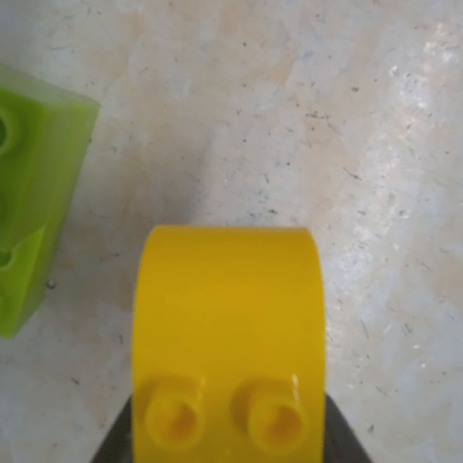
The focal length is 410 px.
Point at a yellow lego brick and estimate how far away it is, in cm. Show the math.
Position in the image: (227, 303)
Endpoints: (132, 371), (325, 371)
Span in the image = 325 - 132 = 193 px
True span ≈ 3.0 cm
Distance from the camera = focal length * true span / span in the image = 410 * 3.0 / 193 = 6.4 cm
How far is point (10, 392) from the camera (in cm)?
13.2
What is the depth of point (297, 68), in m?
0.117
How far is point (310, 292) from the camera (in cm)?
6.7
